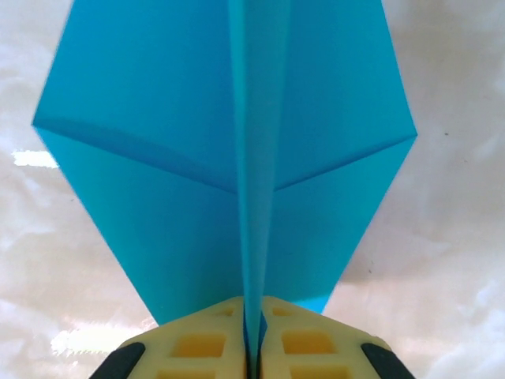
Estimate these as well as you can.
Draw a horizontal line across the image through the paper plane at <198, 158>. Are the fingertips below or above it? below
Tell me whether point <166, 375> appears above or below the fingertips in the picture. below
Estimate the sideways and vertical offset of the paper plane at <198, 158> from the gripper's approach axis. left by 1.5 cm, up by 4.4 cm
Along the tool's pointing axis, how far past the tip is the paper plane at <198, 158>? about 1.2 cm
